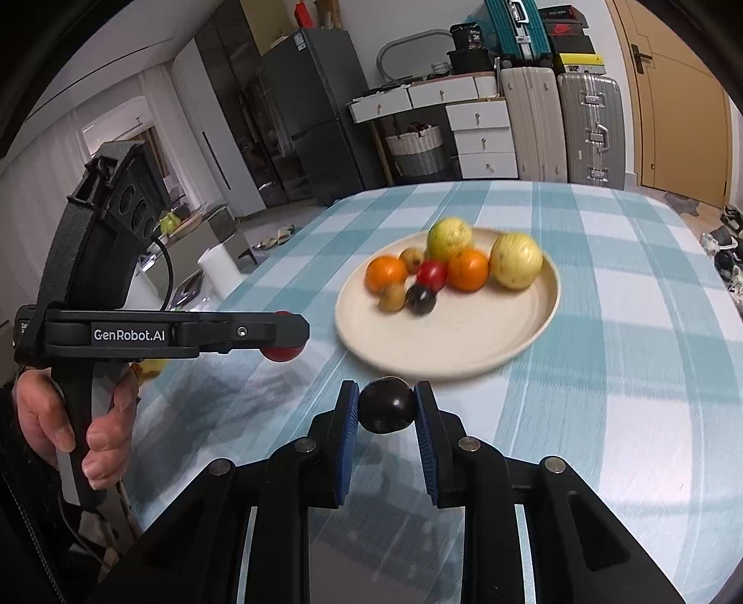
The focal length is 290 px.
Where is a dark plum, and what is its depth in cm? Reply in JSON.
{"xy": [387, 404], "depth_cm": 11.4}
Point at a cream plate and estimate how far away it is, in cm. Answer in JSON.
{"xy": [465, 344], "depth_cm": 21.9}
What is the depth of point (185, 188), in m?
2.535
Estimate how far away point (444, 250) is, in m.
0.270
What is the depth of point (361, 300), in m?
0.285
